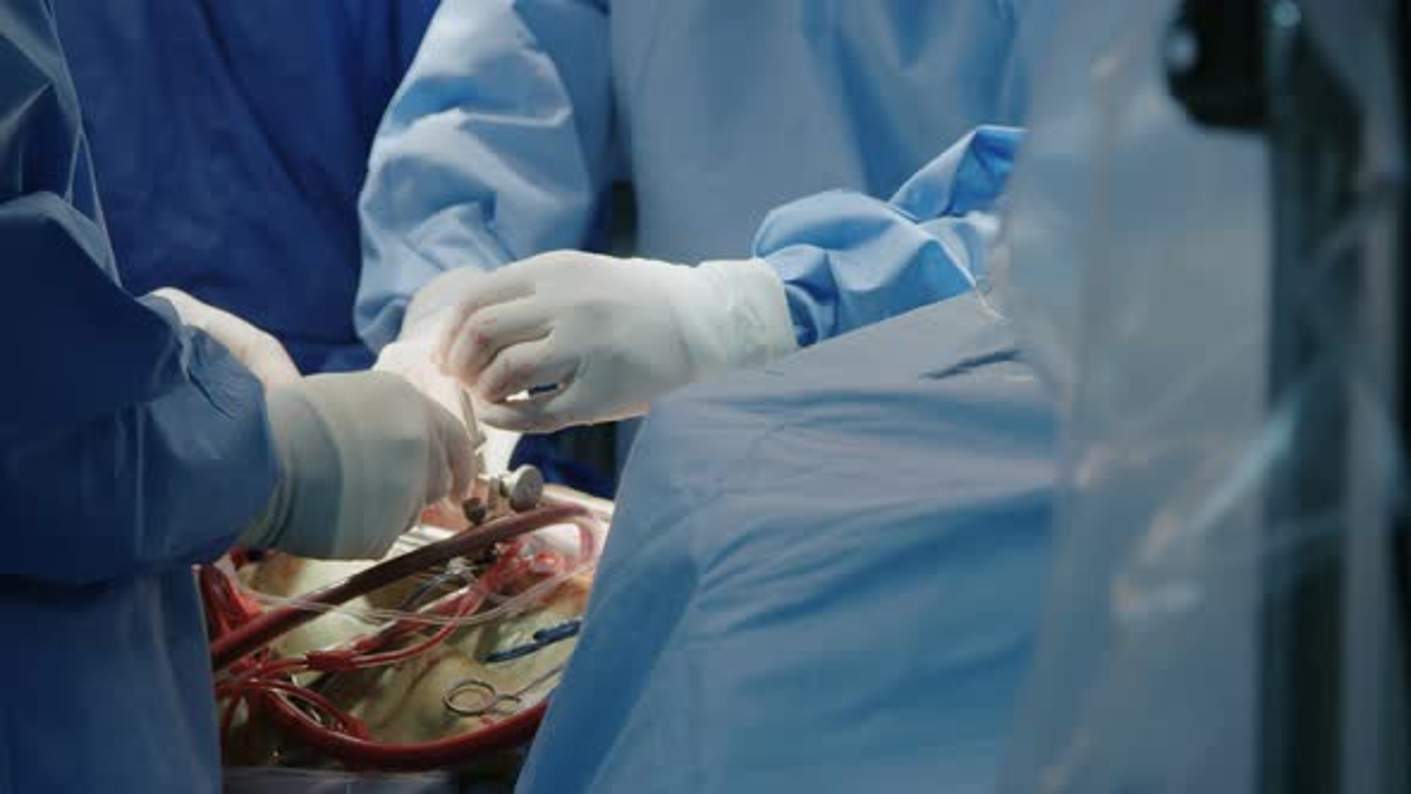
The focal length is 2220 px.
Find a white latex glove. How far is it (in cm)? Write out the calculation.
Pixel: (608, 333)
Opposite edges: (443, 359), (788, 307)
Apparent span = √((788 − 443)² + (359 − 307)²) = 349 px
Physical span ≈ 20.3 cm
Depth = focal length × physical span / apparent span = 2220 × 20.3 / 349 = 129.1 cm
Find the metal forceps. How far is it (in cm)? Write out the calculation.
Pixel: (489, 697)
Opposite edges: (446, 706), (563, 670)
Apparent span = √((563 − 446)² + (706 − 670)²) = 122 px
Physical span ≈ 6.1 cm
Depth = focal length × physical span / apparent span = 2220 × 6.1 / 122 = 111.0 cm
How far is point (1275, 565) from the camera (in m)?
0.642
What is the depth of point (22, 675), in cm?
93.4
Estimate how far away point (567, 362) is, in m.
1.269
